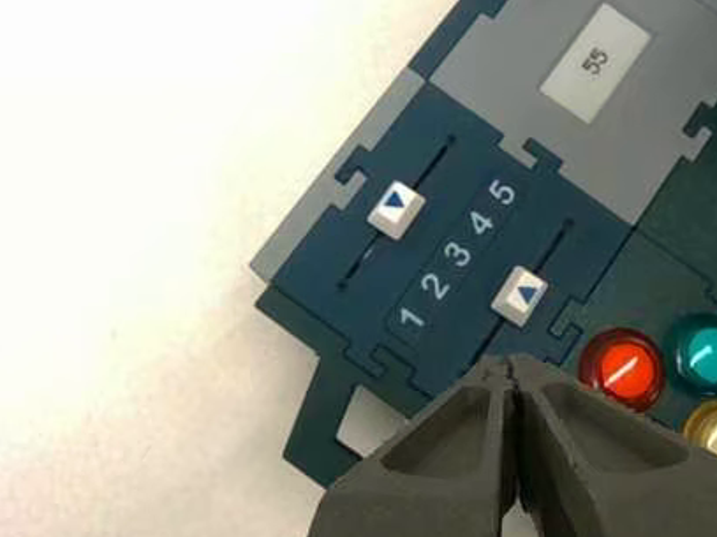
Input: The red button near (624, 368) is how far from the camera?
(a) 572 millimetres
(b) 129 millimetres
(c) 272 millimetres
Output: (c)
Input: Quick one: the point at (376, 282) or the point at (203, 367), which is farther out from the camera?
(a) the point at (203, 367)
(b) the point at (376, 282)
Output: (a)
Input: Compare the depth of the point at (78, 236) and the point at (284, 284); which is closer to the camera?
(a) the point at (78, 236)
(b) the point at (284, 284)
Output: (b)
